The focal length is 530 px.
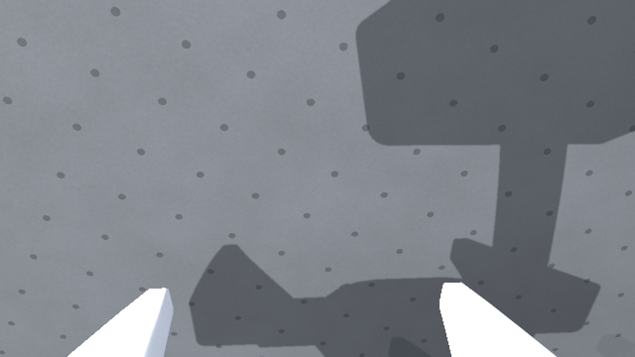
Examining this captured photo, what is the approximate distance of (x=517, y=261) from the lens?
165mm

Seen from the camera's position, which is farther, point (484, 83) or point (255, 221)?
point (255, 221)

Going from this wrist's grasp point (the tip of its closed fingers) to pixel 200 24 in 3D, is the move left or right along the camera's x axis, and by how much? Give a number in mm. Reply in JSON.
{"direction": "left", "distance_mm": 23}

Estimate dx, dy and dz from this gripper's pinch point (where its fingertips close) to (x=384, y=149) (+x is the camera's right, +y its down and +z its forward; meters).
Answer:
(0.020, -0.034, 0.019)

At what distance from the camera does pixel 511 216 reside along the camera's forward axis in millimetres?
155

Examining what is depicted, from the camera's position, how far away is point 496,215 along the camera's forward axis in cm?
15.4

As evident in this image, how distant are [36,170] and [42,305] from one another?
0.052m

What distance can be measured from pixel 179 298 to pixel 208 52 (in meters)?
0.083

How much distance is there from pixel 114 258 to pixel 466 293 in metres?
0.100

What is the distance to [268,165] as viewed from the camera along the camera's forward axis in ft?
0.456

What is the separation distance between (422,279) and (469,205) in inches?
1.22

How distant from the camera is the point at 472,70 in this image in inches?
5.00

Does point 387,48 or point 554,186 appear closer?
point 387,48

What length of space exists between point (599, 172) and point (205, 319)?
127 millimetres

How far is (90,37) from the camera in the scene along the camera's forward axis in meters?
0.116

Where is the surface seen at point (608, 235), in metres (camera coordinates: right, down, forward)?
(0.089, 0.017, 0.161)

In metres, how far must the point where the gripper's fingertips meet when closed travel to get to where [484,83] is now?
0.067

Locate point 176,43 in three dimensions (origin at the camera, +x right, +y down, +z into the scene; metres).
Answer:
(-0.032, -0.030, 0.118)

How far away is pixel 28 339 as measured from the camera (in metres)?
0.172

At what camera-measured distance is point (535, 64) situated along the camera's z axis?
0.417ft

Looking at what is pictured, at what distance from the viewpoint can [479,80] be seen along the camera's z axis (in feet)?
0.422

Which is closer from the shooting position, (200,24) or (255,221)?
(200,24)

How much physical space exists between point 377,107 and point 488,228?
0.055 metres

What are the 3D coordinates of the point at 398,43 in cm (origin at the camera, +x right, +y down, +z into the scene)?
(1.9, -3.1, 12.2)
